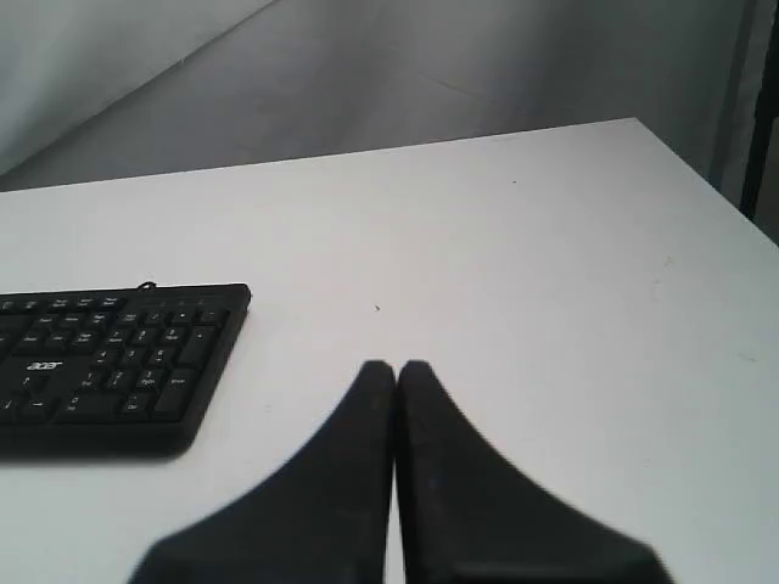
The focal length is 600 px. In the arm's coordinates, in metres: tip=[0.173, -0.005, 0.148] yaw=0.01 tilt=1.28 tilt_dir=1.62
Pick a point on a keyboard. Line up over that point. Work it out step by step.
Keyboard: pixel (110, 371)
Where the gripper would land: below the picture
Offset right in the picture ≈ -0.189 m
Offset up in the picture ≈ 0.184 m
Picture right, in the arm's axes = (cos(yaw), sin(yaw)) = (cos(0.01), sin(0.01)) = (1.000, 0.010)
Picture up, in the arm's axes = (-sin(yaw), cos(yaw)) = (-0.010, 1.000)
Move = offset right × picture right + offset up × picture up = -0.189 × (1.000, 0.010) + 0.184 × (-0.010, 1.000) = (-0.191, 0.182) m
Goal = tip + move = (0.173, -0.005) + (-0.191, 0.182) = (-0.018, 0.177) m
Distance to move = √((-0.191)² + 0.182²) = 0.264 m
Lined up before moving (within 0.02 m)? 0.264 ≥ 0.02, so no
